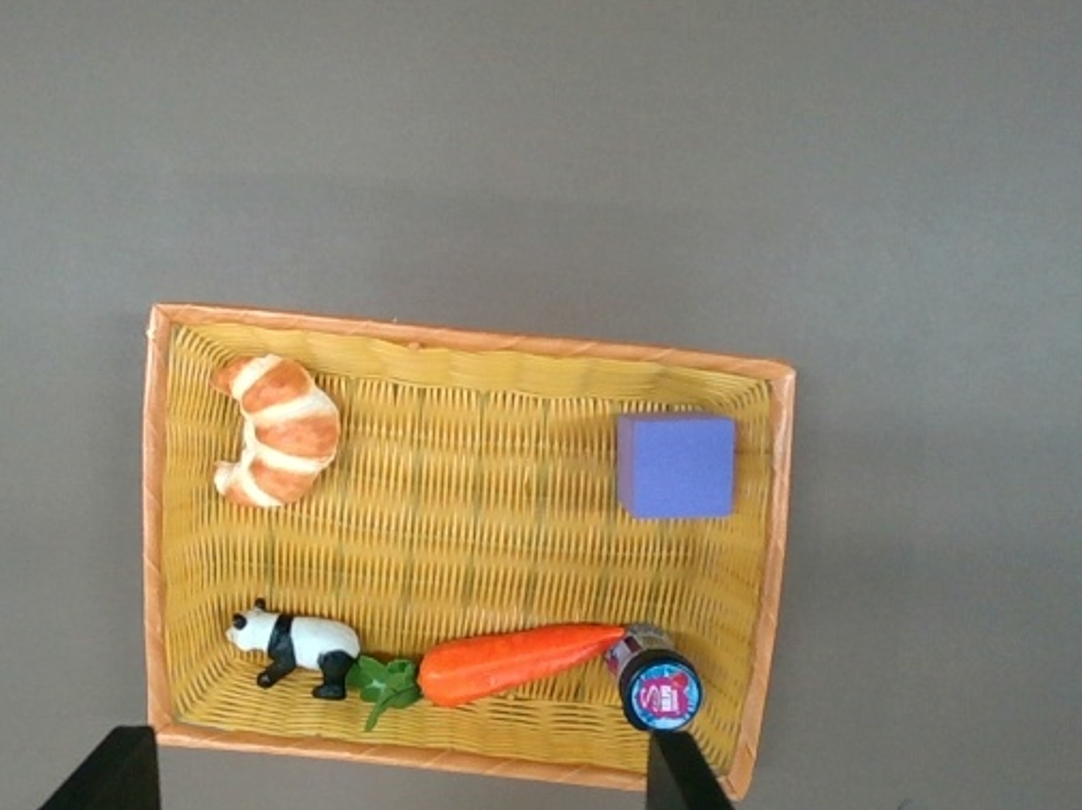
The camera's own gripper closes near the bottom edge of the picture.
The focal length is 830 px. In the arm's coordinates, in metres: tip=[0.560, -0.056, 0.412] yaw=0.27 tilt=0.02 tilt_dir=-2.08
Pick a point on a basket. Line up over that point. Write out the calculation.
Basket: pixel (463, 515)
Spot straight below the gripper: (450, 493)
Error right in the picture ~ 0.009 m
Error up in the picture ~ -0.015 m
Picture right, in the arm's axes = (cos(yaw), sin(yaw)) = (cos(0.27), sin(0.27)) = (0.964, 0.267)
Picture up, in the arm's axes = (-sin(yaw), cos(yaw)) = (-0.267, 0.964)
Move = error right * picture right + error up * picture up = 0.009 * (0.964, 0.267) + (-0.015) * (-0.267, 0.964) = (0.013, -0.012) m
Target = tip + move = (0.560, -0.056) + (0.013, -0.012) = (0.573, -0.068) m
Distance to move = sqrt(0.013**2 + (-0.012)**2) = 0.018 m
Lined up before moving (within 0.02 m)? 0.018 < 0.02, so yes
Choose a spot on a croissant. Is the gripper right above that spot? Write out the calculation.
Croissant: pixel (288, 412)
Spot straight below the gripper: (450, 493)
Error right in the picture ~ -0.099 m
Error up in the picture ~ 0.059 m
Picture right, in the arm's axes = (cos(yaw), sin(yaw)) = (cos(0.27), sin(0.27)) = (0.964, 0.267)
Picture up, in the arm's axes = (-sin(yaw), cos(yaw)) = (-0.267, 0.964)
Move = error right * picture right + error up * picture up = -0.099 * (0.964, 0.267) + 0.059 * (-0.267, 0.964) = (-0.111, 0.030) m
Target = tip + move = (0.560, -0.056) + (-0.111, 0.030) = (0.449, -0.026) m
Distance to move = sqrt((-0.111)**2 + 0.030**2) = 0.115 m
Lined up (within 0.02 m)? 0.115 >= 0.02, so no
